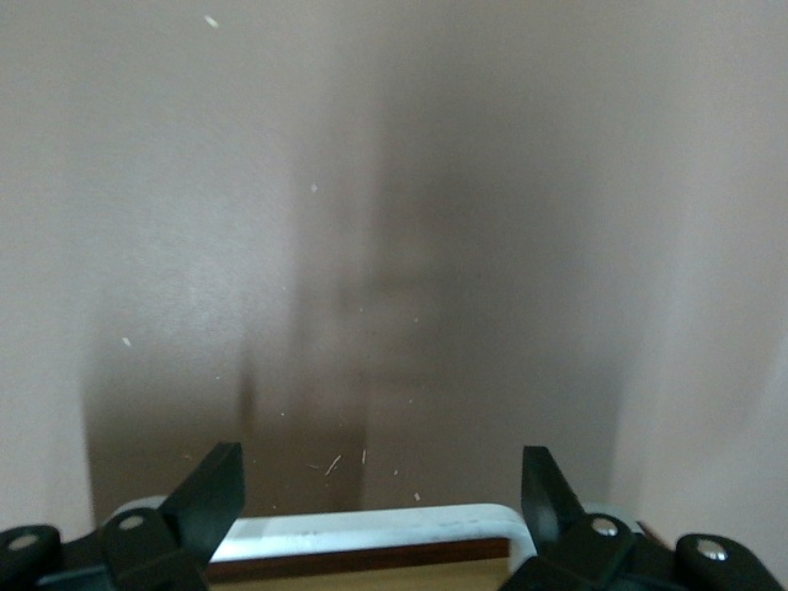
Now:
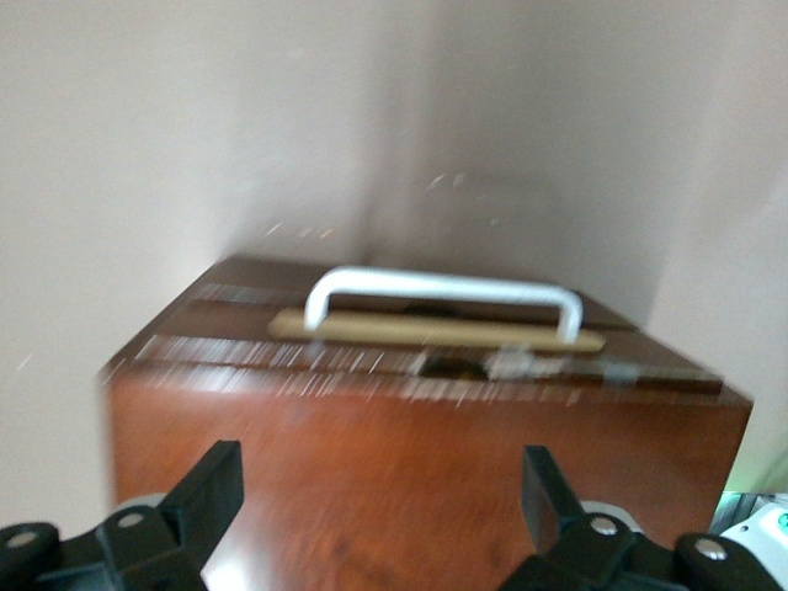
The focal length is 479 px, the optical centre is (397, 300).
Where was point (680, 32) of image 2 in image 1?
[618, 258]
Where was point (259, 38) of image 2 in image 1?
[74, 334]
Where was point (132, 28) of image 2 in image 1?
out of view
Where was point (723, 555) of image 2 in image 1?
on the gripper
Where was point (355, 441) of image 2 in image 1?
out of view
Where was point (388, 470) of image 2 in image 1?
out of view
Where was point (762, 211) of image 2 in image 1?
[747, 436]
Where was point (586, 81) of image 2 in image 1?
[512, 326]
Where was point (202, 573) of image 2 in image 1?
on the gripper
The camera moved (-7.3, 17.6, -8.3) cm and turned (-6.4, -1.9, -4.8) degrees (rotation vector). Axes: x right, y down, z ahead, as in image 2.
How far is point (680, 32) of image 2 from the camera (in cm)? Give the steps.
Same point in image 1: (618, 258)
Lens distortion: small
Corrected for the turn = (618, 258) rotated by (6.4, 1.9, 4.8) degrees = (646, 222)
Shift in y = 222 - 32 = 190 px
Pixels from centre = 222 - 300 = -78 px
Depth = (focal length * move down - pixels from centre * move ahead) / shift = (479 * 17.6 - (-78) * (-8.3)) / 190 = (8430.4 - 647.4) / 190 = 7783 / 190 = 41.0 cm
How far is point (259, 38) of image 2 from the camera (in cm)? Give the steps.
Same point in image 1: (74, 334)
Lens distortion: small
Corrected for the turn = (74, 334) rotated by (6.4, 1.9, 4.8) degrees = (97, 254)
Shift in y = 254 - 38 = 216 px
Pixels from centre = 254 - 300 = -46 px
Depth = (focal length * move down - pixels from centre * move ahead) / shift = (479 * 17.6 - (-46) * (-8.3)) / 216 = (8430.4 - 381.8) / 216 = 8048.6 / 216 = 37.3 cm
